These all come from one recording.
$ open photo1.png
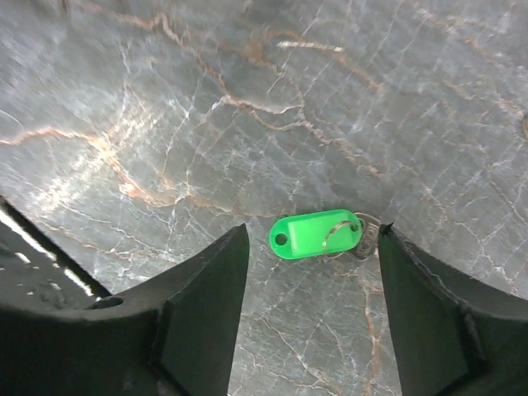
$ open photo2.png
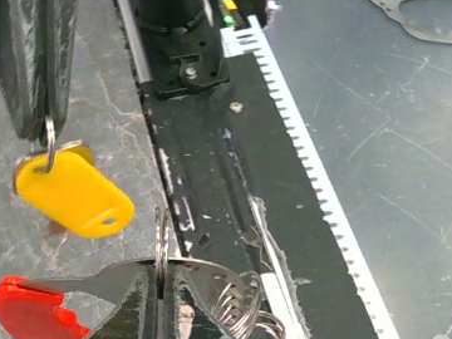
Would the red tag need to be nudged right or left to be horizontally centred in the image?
right
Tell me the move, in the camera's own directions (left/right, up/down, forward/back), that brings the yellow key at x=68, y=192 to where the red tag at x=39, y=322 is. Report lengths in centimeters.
left: 1.3, down: 4.0, forward: 2.2
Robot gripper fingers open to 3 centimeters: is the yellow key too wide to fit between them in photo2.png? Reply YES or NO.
NO
